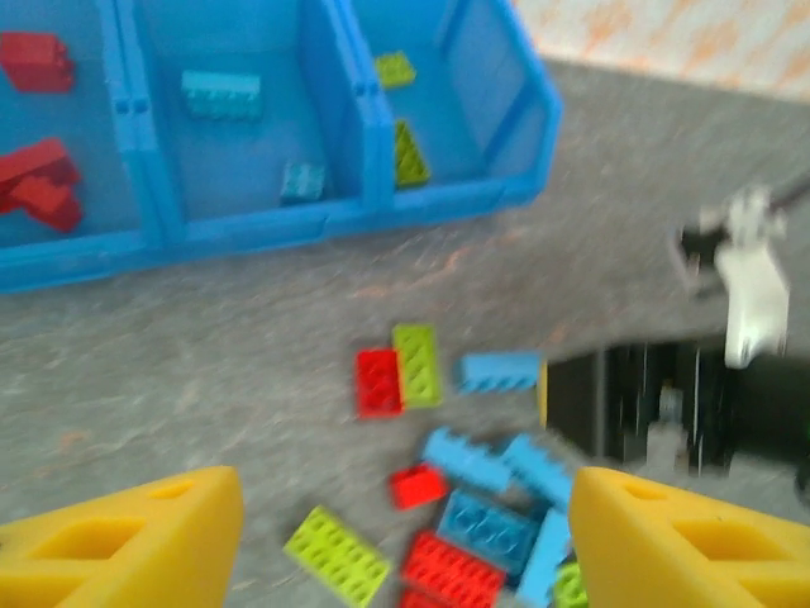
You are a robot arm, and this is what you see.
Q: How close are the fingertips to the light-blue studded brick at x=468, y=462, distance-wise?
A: The fingertips are 27.1 cm from the light-blue studded brick at x=468, y=462.
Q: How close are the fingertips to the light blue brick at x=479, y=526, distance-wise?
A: The fingertips are 28.2 cm from the light blue brick at x=479, y=526.
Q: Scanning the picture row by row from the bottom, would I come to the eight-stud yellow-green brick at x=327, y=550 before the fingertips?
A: Yes.
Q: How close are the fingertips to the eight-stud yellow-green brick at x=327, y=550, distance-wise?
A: The fingertips are 26.3 cm from the eight-stud yellow-green brick at x=327, y=550.
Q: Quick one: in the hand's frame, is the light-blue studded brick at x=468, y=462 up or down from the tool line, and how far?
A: For the arm to point straight at the light-blue studded brick at x=468, y=462, its up/down shift in the tool frame is 18.0 cm down.
